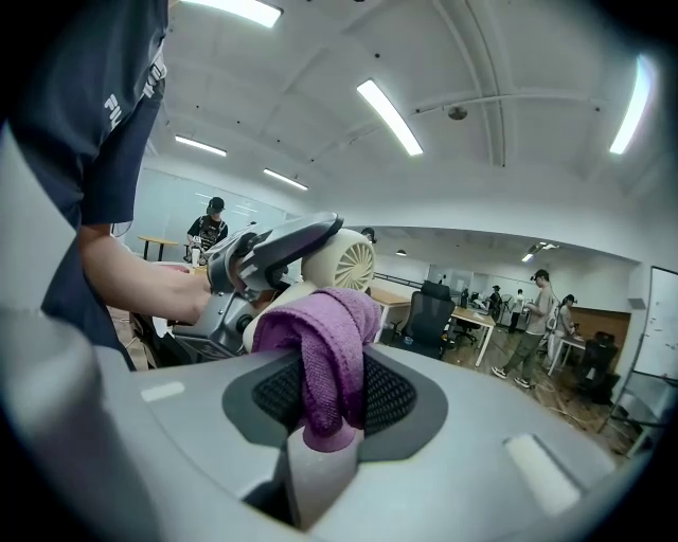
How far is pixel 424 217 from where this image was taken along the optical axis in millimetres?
2827

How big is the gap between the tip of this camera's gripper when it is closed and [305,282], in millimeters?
51

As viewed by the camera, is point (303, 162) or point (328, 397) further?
point (303, 162)

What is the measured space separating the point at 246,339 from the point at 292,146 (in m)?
4.363

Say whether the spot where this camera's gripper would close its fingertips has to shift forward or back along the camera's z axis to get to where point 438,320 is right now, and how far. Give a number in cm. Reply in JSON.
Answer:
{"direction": "forward", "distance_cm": 146.6}

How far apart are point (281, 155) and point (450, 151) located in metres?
3.847

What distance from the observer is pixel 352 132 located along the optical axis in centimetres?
265.9

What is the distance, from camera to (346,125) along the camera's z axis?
2.498m

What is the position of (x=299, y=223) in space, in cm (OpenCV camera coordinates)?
(-3.1, -3.1, 12.0)

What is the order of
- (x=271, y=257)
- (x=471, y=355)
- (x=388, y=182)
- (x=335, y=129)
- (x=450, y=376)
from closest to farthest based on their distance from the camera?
1. (x=450, y=376)
2. (x=271, y=257)
3. (x=471, y=355)
4. (x=335, y=129)
5. (x=388, y=182)

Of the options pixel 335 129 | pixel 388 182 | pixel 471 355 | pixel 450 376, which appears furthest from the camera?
pixel 388 182

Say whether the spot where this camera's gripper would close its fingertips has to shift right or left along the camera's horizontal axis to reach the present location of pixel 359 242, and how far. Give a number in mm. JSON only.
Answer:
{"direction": "right", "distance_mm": 24}

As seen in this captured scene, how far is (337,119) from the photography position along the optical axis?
7.766ft

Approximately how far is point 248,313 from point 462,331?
4441 mm

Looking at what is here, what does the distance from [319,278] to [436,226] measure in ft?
10.406

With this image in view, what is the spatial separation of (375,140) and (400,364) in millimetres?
3719

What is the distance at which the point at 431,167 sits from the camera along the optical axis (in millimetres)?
2700

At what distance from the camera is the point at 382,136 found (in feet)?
8.341

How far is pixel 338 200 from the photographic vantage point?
15.294 ft

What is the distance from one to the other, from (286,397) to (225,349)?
69 millimetres

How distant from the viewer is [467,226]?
87.80 inches

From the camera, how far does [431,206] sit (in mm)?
2723

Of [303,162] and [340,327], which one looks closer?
[340,327]

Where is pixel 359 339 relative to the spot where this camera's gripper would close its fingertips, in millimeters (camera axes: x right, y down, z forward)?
(19, -9, -19)

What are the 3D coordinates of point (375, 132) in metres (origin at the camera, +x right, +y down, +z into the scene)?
(0.688, -2.499, 2.516)

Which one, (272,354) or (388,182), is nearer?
(272,354)

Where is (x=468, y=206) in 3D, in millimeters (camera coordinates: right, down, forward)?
(2224, -972, 2225)
